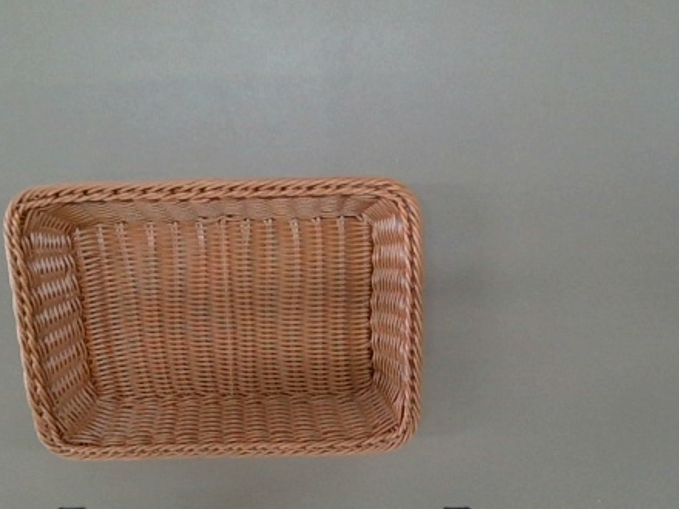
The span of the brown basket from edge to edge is 0.24 m.
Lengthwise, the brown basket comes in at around 0.34 m.
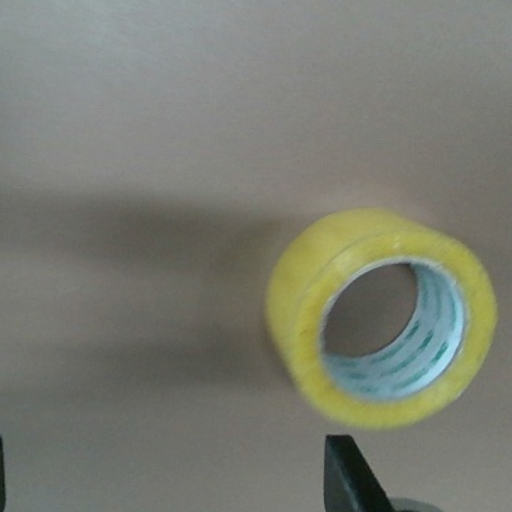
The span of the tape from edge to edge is 0.12 m.
